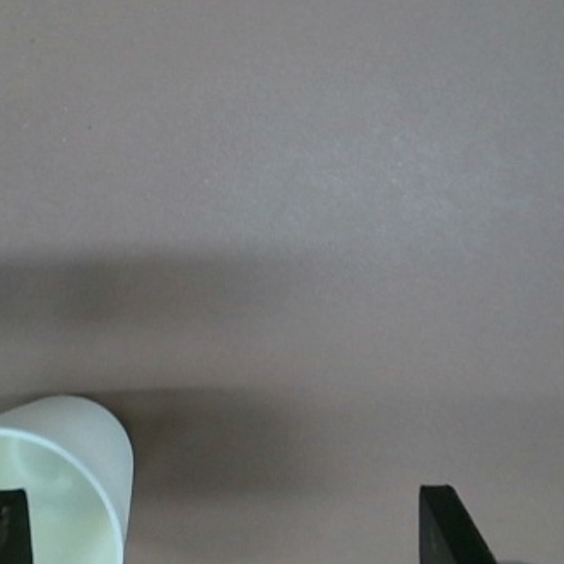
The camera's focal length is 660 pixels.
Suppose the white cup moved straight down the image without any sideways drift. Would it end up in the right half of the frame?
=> No.
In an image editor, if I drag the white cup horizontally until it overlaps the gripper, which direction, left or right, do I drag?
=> Right.
